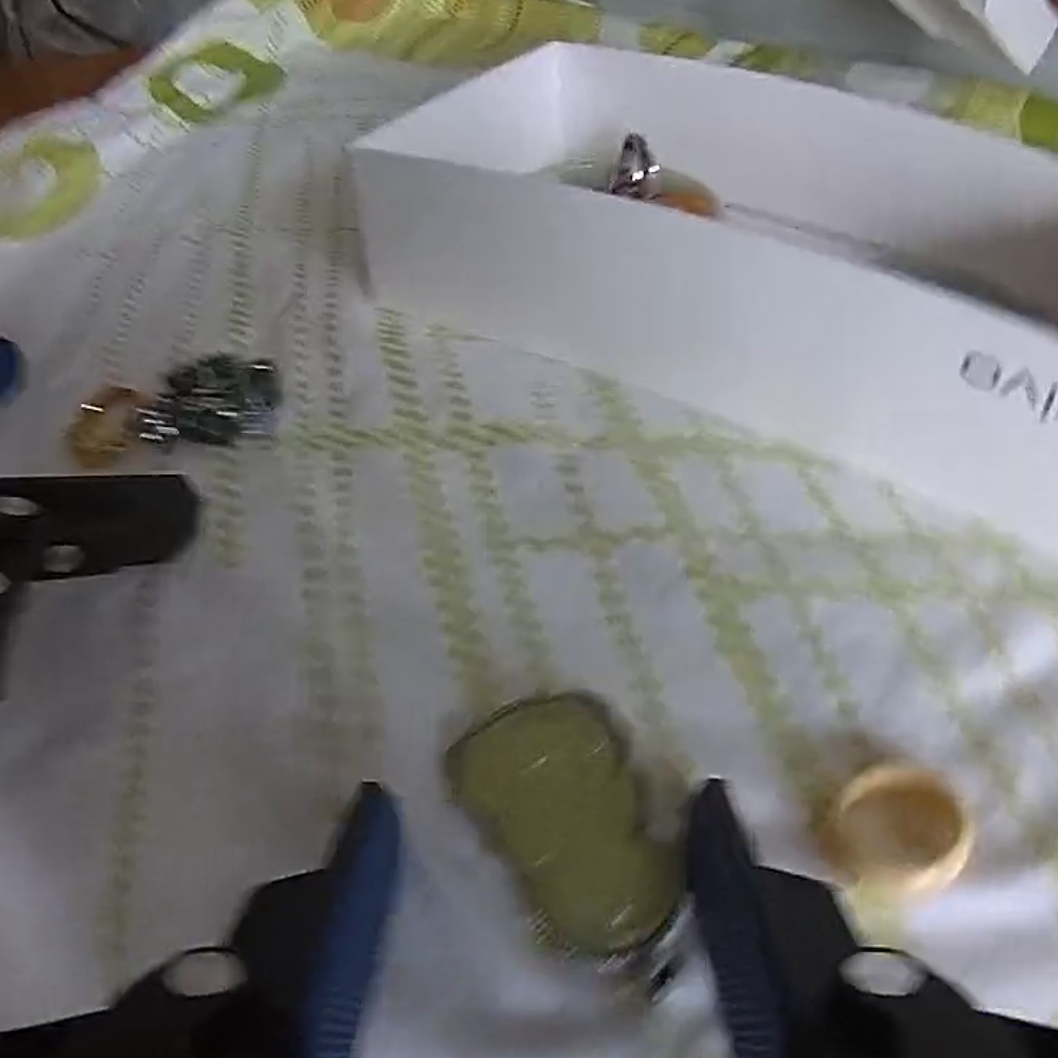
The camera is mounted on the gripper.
How wide is the pale green pendant near column 561, row 827, for grasping purposes? Roughly is fine. Tell me briefly. My estimate is 24 mm.
At what distance from the camera does the pale green pendant near column 561, row 827 appear? Roughly is fine. Tell me briefly. The camera is 121 mm from the pale green pendant near column 561, row 827.
